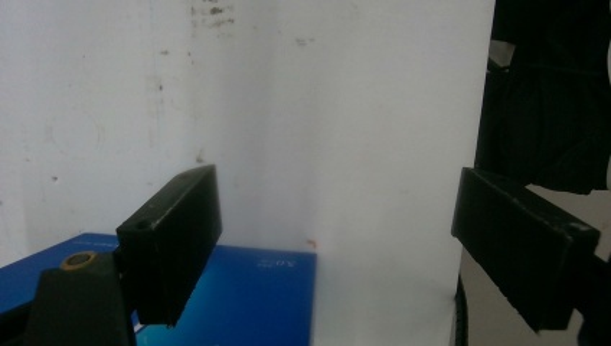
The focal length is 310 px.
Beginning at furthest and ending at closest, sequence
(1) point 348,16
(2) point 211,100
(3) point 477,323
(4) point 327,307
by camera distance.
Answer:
1. (3) point 477,323
2. (4) point 327,307
3. (2) point 211,100
4. (1) point 348,16

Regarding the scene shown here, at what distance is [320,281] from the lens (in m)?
0.316

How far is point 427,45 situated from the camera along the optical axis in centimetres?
27.0

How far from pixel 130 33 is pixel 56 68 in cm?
8.2

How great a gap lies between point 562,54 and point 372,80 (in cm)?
25.9

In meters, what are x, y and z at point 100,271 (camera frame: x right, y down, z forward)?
(-0.041, 0.020, 0.062)

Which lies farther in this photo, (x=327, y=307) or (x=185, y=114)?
(x=327, y=307)

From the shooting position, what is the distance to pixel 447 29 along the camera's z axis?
267 millimetres

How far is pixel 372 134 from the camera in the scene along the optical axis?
11.27 inches

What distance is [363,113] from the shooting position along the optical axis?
283 millimetres

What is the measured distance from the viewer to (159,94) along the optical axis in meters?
0.292

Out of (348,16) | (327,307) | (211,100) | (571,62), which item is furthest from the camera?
(571,62)

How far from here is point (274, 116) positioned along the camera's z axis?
0.947 ft

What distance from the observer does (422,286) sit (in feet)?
1.018

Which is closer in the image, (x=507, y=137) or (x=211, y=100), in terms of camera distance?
(x=211, y=100)

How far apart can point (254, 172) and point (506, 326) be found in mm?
1151

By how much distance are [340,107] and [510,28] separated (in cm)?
27.5

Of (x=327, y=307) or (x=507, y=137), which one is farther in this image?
(x=507, y=137)

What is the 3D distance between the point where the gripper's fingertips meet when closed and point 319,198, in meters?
0.187

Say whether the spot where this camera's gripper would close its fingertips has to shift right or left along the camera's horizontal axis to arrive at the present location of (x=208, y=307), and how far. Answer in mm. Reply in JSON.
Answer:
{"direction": "left", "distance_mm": 78}

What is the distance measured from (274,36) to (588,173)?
38.7cm

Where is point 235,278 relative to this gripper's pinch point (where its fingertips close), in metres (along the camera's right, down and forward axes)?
(-0.067, 0.079, 0.143)

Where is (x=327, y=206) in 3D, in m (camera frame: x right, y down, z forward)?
(0.021, 0.032, 0.301)

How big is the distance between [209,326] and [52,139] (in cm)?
25.5

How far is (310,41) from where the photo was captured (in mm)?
275

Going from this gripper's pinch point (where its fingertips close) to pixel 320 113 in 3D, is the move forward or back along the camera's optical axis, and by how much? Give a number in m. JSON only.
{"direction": "forward", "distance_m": 0.172}

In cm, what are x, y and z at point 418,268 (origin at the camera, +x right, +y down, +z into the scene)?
(11.1, 9.4, 30.7)
